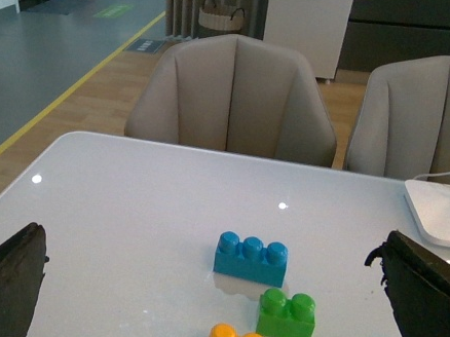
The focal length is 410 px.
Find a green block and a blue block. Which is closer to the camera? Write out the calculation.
Green block: pixel (285, 319), depth: about 46.4 cm
Blue block: pixel (251, 261), depth: about 54.3 cm
Depths: 46.4 < 54.3
Answer: green block
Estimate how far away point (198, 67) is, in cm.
92.5
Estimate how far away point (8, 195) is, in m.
0.729
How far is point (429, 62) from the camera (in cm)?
88.5
